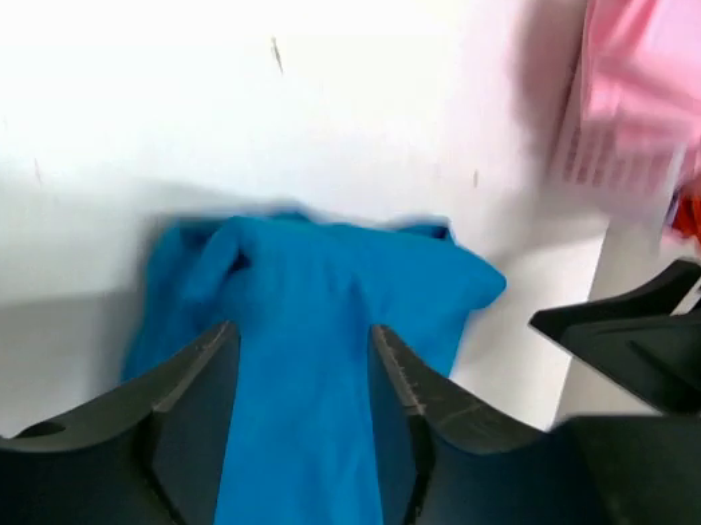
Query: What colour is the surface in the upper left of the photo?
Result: The surface is white.
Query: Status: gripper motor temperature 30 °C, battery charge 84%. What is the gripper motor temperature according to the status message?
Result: The gripper motor temperature is 30 °C.
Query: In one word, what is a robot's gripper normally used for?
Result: Grasping
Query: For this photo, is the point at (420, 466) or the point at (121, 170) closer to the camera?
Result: Looks like the point at (420, 466).
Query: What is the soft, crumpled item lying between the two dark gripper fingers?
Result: a piece of cloth
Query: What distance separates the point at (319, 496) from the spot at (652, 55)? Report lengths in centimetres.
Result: Approximately 32.0 cm.
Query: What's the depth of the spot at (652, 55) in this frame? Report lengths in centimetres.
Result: Roughly 32.2 cm from the viewpoint.
